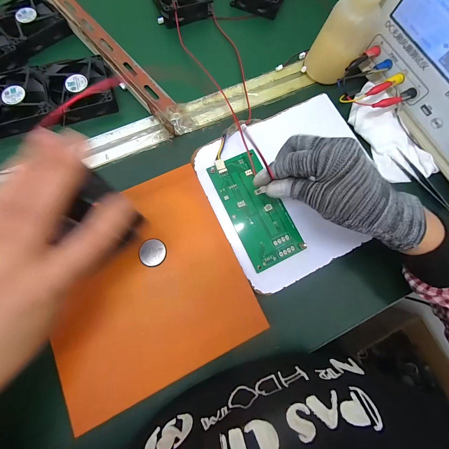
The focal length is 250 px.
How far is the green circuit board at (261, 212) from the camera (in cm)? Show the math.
Edge pixels: (229, 158), (282, 260)
Real span ≈ 13.5 cm
Span in pixels = √((282 − 229)² + (260 − 158)²) = 115 px
Depth = focal length × real span ÷ span in pixels = 250 × 13.5 ÷ 115 = 29.3 cm
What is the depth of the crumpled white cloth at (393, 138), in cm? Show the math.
Edge pixels: (353, 106), (411, 181)
Real span ≈ 12.6 cm
Span in pixels = √((411 − 353)² + (181 − 106)²) = 95 px
Depth = focal length × real span ÷ span in pixels = 250 × 12.6 ÷ 95 = 33.2 cm
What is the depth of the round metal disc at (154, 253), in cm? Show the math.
Edge pixels: (152, 238), (152, 267)
Real span ≈ 3.1 cm
Span in pixels = 267 − 238 = 29 px
Depth = focal length × real span ÷ span in pixels = 250 × 3.1 ÷ 29 = 26.7 cm
